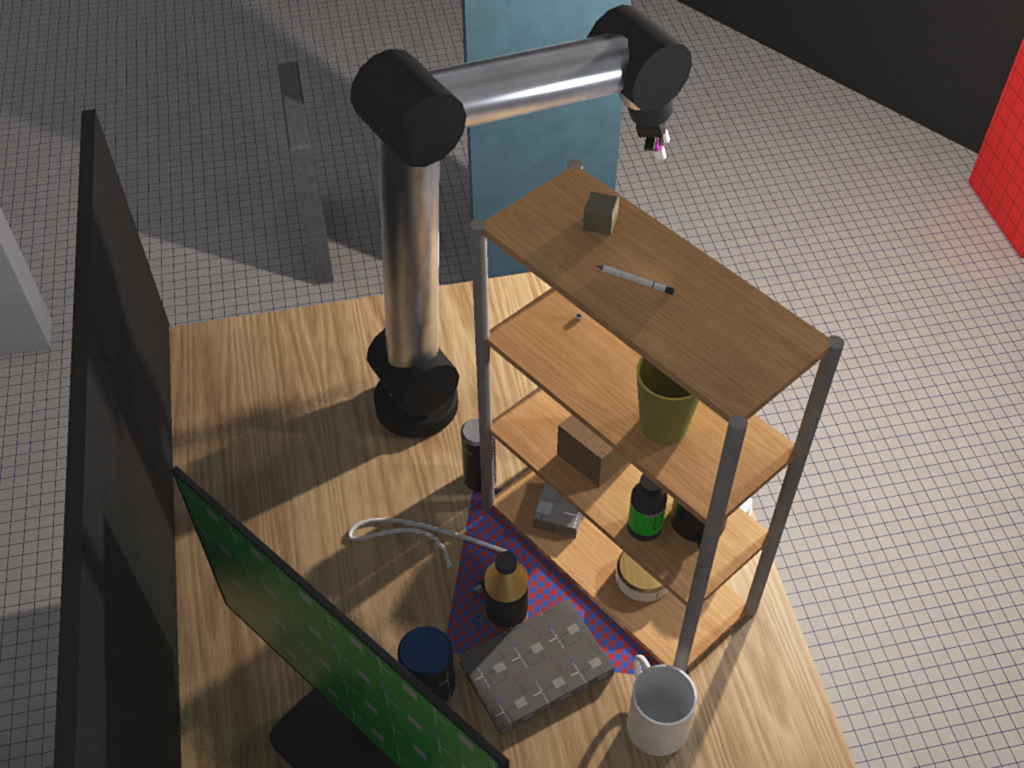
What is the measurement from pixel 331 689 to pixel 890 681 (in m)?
1.510

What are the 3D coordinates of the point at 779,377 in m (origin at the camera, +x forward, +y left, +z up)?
(1.223, -0.281, 0.007)

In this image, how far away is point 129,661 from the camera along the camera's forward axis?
137.4cm

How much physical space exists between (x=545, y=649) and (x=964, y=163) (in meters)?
2.629

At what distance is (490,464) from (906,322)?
6.141ft

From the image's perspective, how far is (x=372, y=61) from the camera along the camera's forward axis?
1.492 metres

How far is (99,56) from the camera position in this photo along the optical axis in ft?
13.158

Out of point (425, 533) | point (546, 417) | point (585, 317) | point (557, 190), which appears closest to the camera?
point (557, 190)

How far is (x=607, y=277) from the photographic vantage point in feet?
4.322

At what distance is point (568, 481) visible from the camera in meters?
1.613

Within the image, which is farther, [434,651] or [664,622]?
[664,622]

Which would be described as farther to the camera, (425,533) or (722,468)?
(425,533)

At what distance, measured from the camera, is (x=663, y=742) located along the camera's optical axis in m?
1.541

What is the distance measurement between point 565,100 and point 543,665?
2.581 ft

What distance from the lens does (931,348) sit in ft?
10.331

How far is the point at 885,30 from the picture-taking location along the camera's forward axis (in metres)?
3.648

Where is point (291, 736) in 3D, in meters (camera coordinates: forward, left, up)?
(1.587, 0.301, -0.480)

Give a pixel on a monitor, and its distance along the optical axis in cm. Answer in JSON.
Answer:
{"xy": [330, 663], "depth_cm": 141.2}
